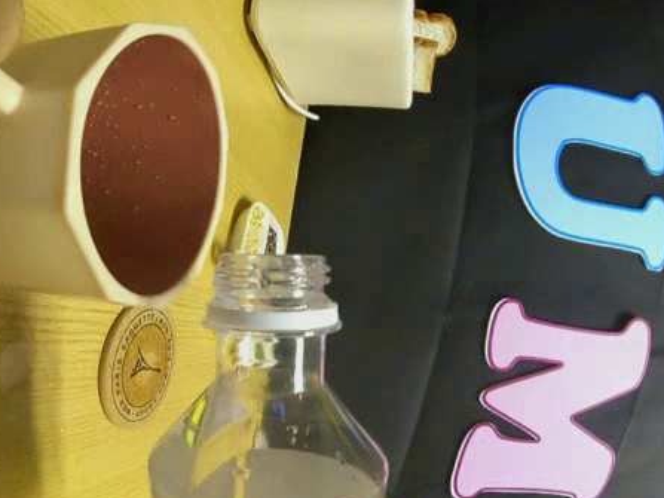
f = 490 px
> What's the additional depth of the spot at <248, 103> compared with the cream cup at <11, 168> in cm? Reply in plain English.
The gap is 39.7 centimetres.
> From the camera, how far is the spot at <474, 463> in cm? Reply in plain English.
65.8 centimetres.
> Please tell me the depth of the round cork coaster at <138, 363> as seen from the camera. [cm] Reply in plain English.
26.1 centimetres from the camera.
